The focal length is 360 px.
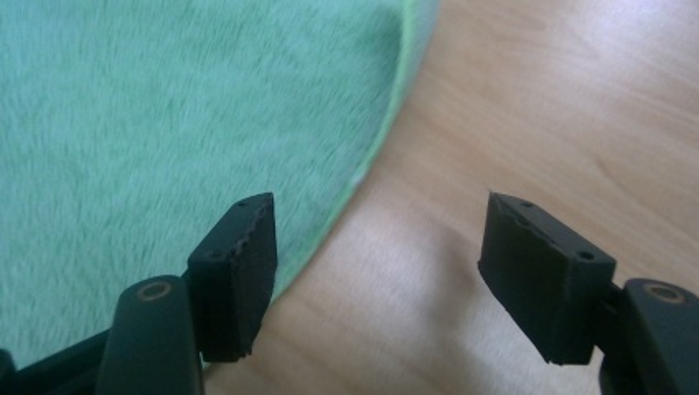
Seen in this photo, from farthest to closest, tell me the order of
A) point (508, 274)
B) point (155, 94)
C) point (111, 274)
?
1. point (155, 94)
2. point (111, 274)
3. point (508, 274)

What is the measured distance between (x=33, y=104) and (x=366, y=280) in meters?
0.137

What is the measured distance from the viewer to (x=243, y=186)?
12.2cm

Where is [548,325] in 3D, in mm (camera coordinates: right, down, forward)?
(39, 25, 70)

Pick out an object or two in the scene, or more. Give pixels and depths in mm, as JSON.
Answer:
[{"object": "cloth", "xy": [165, 124], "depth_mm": 130}]

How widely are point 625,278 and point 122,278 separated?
0.523ft

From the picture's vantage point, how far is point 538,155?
131 millimetres

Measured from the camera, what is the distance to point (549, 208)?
12.4cm

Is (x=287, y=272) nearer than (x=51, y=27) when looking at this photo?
Yes

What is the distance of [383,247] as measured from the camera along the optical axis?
0.116 metres

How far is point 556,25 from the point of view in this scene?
0.156 metres

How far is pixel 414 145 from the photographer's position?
0.430 feet

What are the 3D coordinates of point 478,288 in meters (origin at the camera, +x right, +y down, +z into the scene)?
(0.041, 0.029, 0.113)

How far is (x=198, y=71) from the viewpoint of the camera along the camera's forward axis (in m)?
0.139

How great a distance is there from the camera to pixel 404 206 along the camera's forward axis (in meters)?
0.122

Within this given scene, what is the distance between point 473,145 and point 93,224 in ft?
0.436

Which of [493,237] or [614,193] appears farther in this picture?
[614,193]

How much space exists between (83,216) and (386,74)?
119 millimetres
